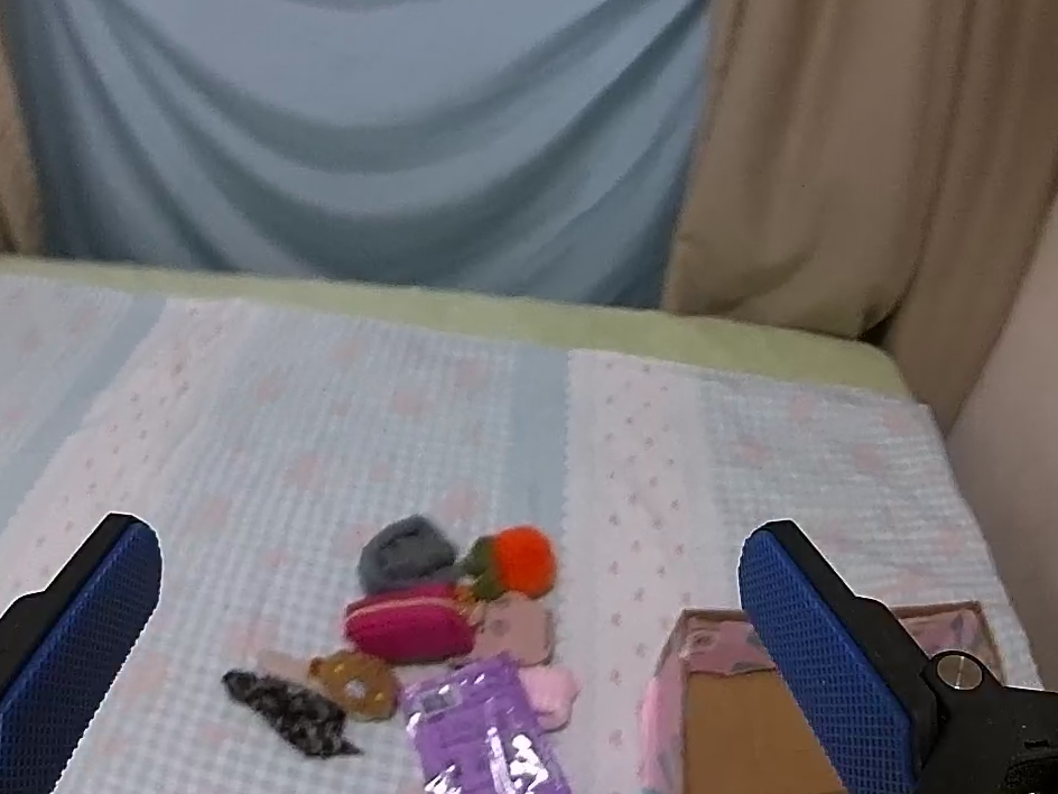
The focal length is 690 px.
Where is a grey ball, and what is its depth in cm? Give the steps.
Position in the image: (406, 550)
Edge pixels: (357, 562), (457, 544)
Span in the image = √((457 - 357)² + (562 - 544)²) = 102 px
Actual span ≈ 9.5 cm
Distance from the camera = focal length × actual span / span in the image = 690 × 9.5 / 102 = 64.3 cm
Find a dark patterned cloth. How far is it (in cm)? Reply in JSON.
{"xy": [291, 709], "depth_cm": 52.4}
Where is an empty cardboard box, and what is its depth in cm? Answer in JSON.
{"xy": [757, 746], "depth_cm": 47.9}
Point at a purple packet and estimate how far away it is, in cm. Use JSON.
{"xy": [490, 748], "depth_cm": 49.0}
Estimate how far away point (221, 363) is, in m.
0.963
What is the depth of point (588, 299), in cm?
116.3
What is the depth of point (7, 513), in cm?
68.9
